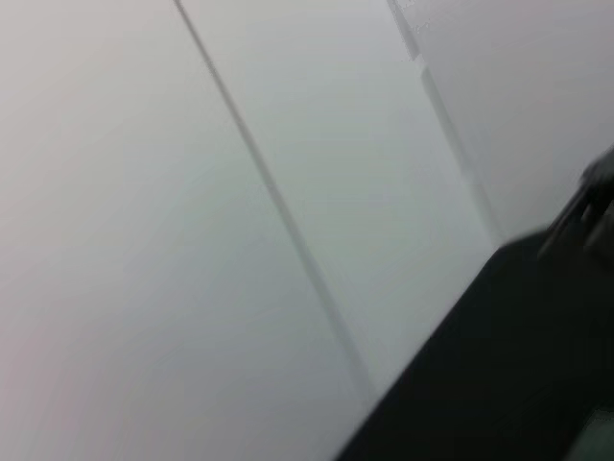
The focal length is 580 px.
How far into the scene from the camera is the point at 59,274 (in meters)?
0.39

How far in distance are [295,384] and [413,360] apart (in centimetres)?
16.2

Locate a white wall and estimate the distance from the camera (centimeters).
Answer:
[241, 192], 51.2 centimeters

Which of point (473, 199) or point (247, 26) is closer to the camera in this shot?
point (247, 26)

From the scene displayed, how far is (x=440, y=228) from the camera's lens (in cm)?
71.7

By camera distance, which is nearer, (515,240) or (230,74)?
(230,74)

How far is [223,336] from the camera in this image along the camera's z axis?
18.18 inches

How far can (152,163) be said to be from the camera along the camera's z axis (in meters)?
0.46

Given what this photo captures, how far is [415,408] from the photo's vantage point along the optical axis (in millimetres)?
533

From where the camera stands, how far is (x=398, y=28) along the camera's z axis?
0.79m

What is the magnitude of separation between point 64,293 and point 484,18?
0.65 m

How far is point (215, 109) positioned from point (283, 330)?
206mm

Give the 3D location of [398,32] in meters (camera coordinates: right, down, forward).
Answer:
(0.132, -0.271, 0.791)

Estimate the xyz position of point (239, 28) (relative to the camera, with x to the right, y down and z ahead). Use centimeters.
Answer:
(-6.0, -20.3, 58.2)

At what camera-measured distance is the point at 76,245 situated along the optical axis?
405 millimetres

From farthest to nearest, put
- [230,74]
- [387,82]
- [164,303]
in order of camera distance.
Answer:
[387,82], [230,74], [164,303]

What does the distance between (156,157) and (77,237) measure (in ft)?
0.31

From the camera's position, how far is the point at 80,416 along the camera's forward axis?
0.38m
